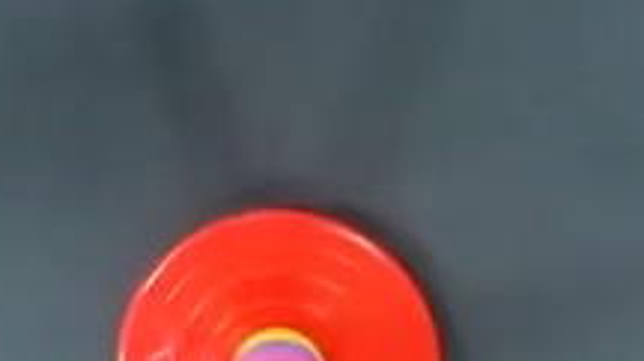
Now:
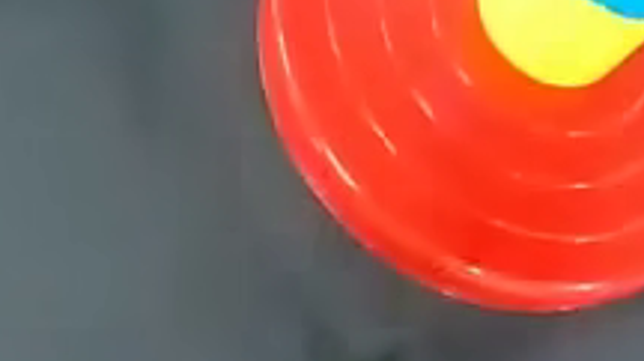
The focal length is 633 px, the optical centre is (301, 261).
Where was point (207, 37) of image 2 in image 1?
[106, 314]
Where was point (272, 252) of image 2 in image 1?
out of view
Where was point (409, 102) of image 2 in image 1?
out of view
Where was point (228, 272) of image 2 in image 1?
out of view
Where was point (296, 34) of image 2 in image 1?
[139, 351]
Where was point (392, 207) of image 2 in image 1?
out of view
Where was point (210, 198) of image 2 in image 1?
out of view
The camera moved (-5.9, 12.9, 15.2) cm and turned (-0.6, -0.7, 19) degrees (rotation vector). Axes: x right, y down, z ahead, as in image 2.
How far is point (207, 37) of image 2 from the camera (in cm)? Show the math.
In image 1: (106, 314)
Lens distortion: too large to triangulate
Estimated depth ≈ 18.7 cm
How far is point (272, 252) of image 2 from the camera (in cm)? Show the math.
In image 1: out of view, so can't triangulate
Estimated depth ≈ 18.3 cm
